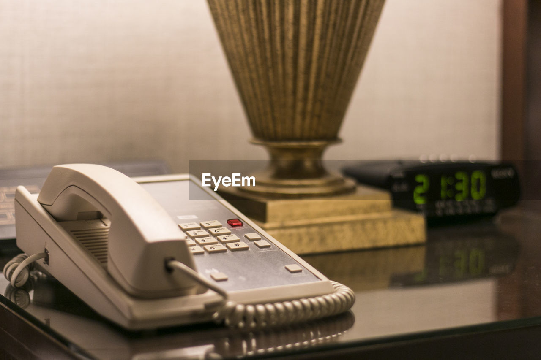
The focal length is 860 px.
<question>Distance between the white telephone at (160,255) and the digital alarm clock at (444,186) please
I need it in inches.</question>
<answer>~16.7 inches</answer>
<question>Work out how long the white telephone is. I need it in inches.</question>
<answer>~9.3 inches</answer>
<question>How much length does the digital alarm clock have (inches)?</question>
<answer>~7.2 inches</answer>
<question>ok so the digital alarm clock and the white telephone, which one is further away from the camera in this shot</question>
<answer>the digital alarm clock</answer>
